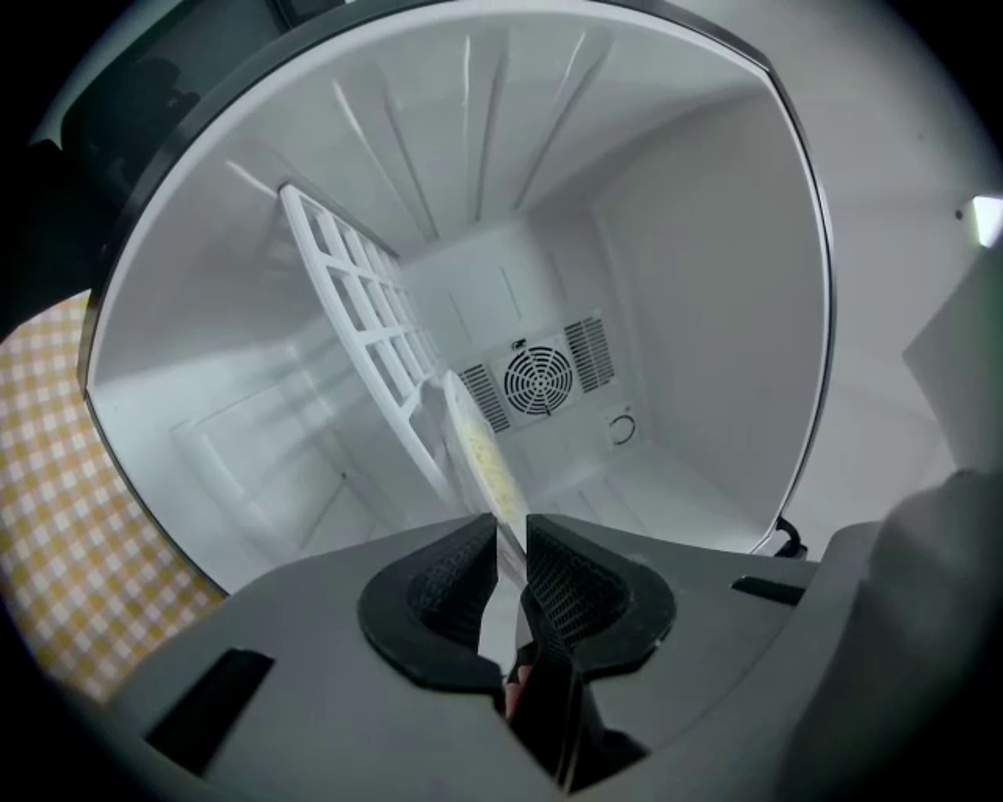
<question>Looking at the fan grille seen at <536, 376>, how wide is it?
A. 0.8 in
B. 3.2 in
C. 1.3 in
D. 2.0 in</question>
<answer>B</answer>
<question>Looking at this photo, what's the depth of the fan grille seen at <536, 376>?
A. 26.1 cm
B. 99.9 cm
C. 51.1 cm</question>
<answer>A</answer>
